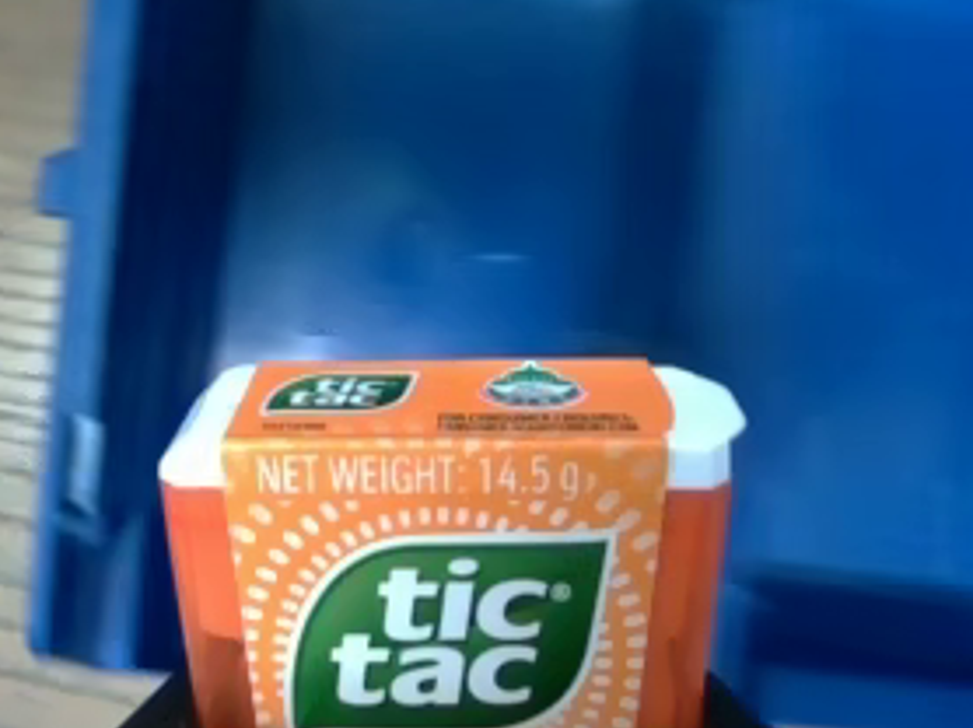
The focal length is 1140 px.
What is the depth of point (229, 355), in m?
0.24
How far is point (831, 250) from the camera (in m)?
0.24
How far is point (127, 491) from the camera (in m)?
0.19
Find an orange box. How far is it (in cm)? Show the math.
Location: (446, 516)
Endpoints: (190, 654), (705, 654)
Apparent size = 705 - 190 = 515 px
True size: about 3.4 cm
Depth = focal length * true size / apparent size = 1140 * 3.4 / 515 = 7.5 cm
